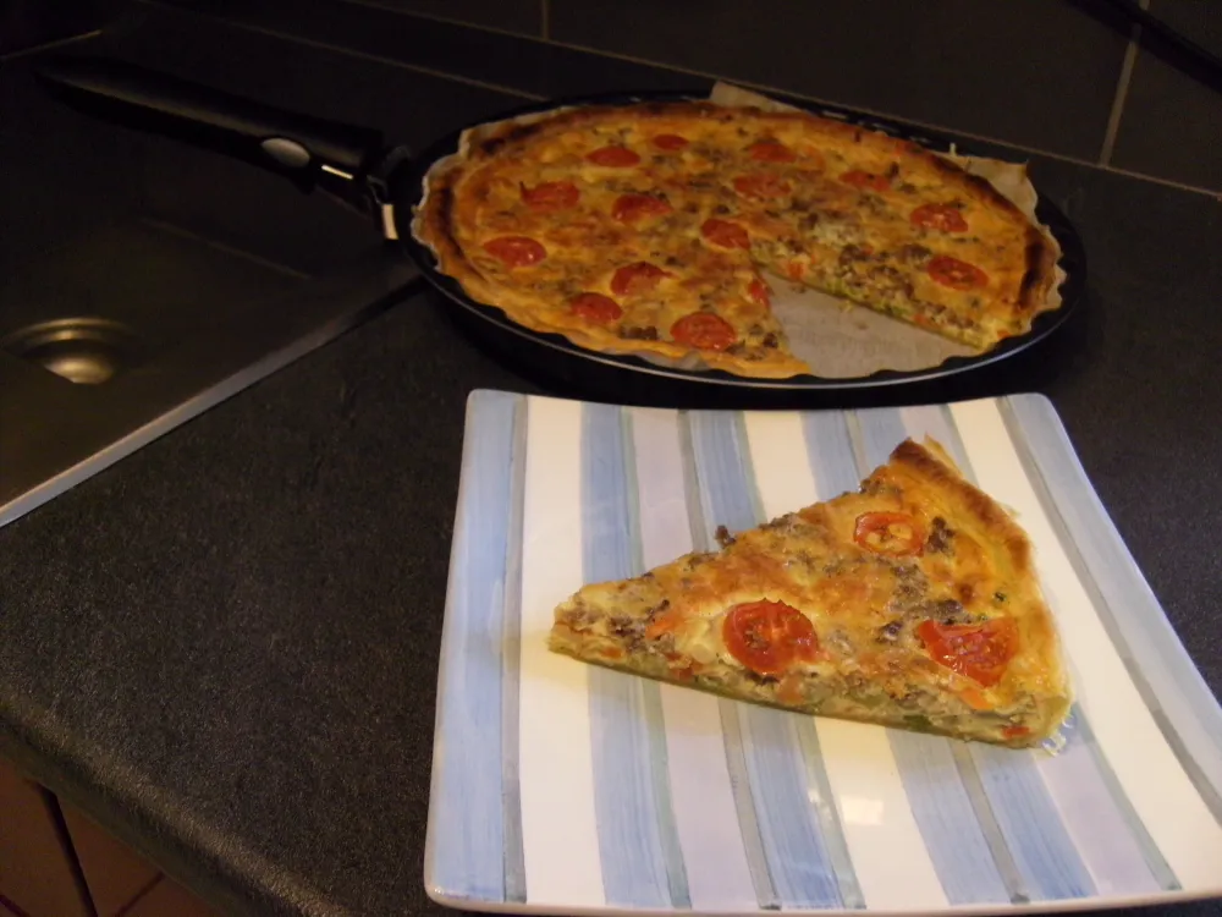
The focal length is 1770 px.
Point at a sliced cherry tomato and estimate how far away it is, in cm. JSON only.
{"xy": [972, 647], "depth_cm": 49.9}
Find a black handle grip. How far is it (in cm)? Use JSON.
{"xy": [215, 121], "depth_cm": 68.1}
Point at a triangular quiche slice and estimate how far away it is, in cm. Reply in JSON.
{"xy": [853, 611], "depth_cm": 51.2}
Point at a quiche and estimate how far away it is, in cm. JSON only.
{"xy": [726, 229], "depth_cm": 71.1}
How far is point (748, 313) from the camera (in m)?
0.662
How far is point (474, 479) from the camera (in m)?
0.525
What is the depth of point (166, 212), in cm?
86.9
